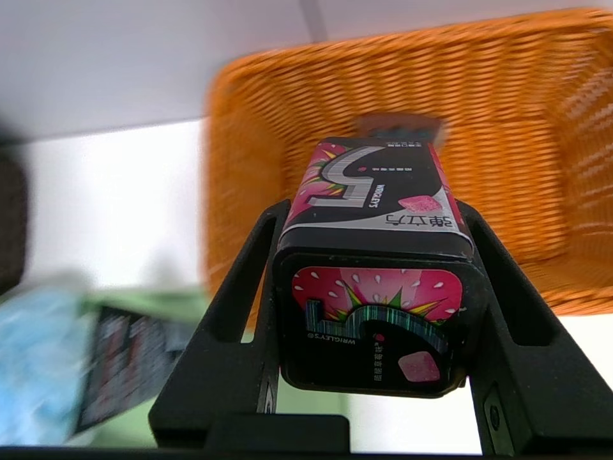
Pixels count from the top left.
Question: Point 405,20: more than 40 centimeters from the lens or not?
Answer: Nope.

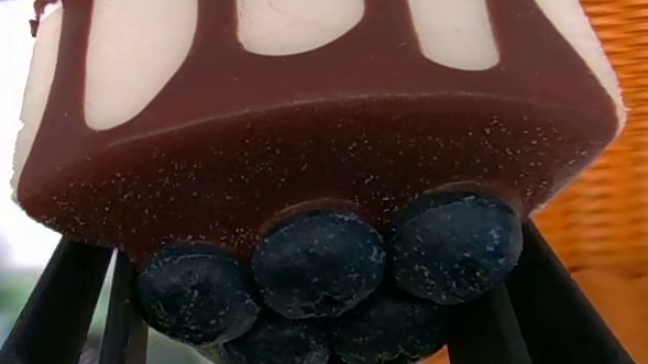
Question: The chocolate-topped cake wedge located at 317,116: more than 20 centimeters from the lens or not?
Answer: Nope.

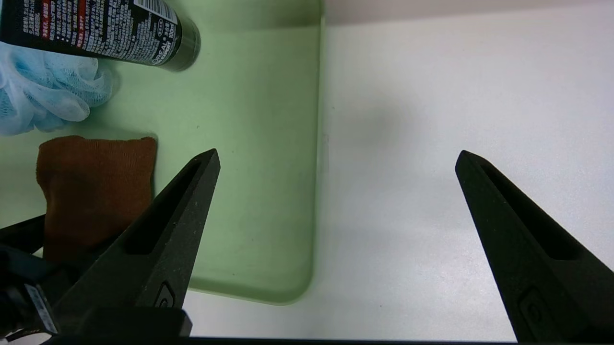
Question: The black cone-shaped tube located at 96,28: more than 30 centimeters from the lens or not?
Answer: Nope.

